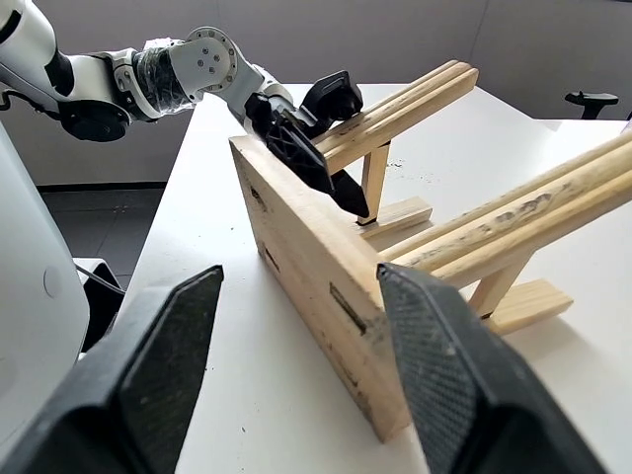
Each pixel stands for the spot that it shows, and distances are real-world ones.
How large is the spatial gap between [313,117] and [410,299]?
10.17 inches

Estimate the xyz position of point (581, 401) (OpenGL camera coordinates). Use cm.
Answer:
(21.5, -11.7, -23.5)

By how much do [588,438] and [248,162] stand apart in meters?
0.328

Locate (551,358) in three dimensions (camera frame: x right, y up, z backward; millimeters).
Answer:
(209, -91, -260)

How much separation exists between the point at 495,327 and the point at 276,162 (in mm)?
234

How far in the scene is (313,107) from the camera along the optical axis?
0.944 ft

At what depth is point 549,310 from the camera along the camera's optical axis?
0.912 feet

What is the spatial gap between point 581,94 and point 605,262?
1135mm

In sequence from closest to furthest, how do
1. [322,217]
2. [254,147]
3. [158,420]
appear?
[158,420]
[322,217]
[254,147]

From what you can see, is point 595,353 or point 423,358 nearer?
point 423,358

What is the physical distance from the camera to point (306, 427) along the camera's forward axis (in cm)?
22.3

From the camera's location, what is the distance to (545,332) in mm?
279

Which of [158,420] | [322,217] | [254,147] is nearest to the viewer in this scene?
[158,420]

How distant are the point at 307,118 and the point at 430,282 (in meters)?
0.258

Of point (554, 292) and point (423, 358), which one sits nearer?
point (423, 358)

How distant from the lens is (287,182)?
206mm

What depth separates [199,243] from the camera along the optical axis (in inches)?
14.28

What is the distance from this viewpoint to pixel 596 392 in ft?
0.788

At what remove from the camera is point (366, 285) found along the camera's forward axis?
0.439 ft

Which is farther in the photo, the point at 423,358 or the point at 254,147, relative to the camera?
the point at 254,147

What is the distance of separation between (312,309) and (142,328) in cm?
18.3

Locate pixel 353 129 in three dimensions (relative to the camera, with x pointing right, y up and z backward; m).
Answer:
(0.040, 0.116, -0.281)

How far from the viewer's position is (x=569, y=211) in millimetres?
153
